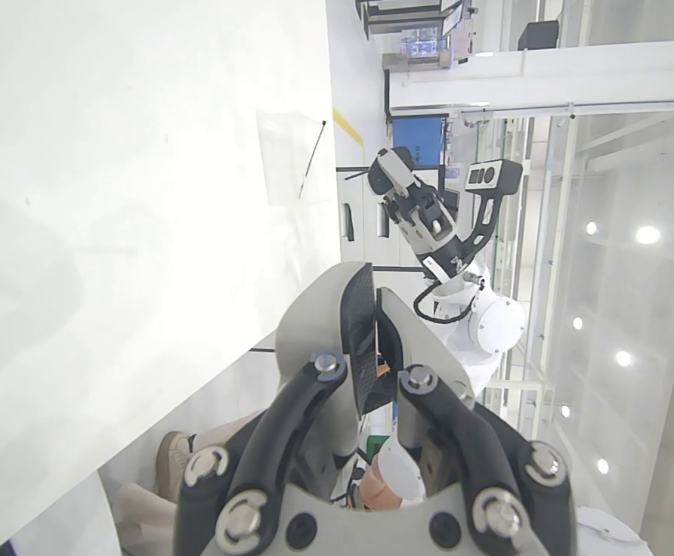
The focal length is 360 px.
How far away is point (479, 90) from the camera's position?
3551 mm

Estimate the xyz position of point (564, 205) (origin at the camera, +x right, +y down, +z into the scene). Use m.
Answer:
(2.888, -0.920, 4.077)

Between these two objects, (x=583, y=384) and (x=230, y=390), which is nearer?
(x=230, y=390)

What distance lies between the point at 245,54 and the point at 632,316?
4265mm

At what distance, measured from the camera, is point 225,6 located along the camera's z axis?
0.306m

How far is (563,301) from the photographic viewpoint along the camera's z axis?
13.775 feet

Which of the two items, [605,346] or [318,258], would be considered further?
[605,346]

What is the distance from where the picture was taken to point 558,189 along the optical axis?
4171 millimetres

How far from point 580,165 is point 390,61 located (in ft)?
8.618

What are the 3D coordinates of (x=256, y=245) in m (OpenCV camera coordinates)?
(-0.081, -0.033, 0.361)

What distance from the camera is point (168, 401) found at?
24.3 cm

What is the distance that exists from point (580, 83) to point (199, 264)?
3.907 m

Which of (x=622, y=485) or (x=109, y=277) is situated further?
(x=622, y=485)

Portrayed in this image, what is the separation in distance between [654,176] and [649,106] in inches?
28.12

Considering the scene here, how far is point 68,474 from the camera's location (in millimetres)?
177

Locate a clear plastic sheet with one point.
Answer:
[282, 157]

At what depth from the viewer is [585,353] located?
12.442 ft

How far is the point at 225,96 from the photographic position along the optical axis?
1.013 ft
